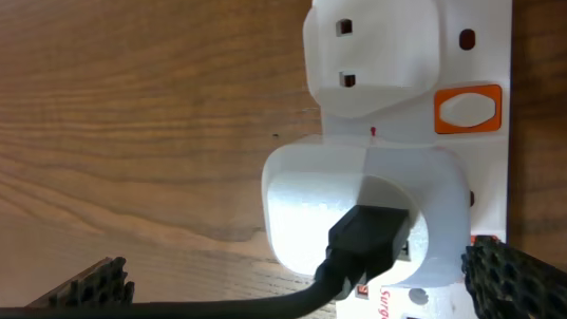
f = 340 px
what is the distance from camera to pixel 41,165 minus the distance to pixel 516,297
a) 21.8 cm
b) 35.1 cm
a)

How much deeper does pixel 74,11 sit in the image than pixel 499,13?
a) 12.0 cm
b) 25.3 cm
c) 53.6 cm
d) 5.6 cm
a)

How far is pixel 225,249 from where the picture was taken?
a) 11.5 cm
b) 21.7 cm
b)

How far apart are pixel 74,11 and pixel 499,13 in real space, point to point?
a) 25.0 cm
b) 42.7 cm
a)

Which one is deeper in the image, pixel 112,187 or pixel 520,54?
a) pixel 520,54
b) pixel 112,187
b)

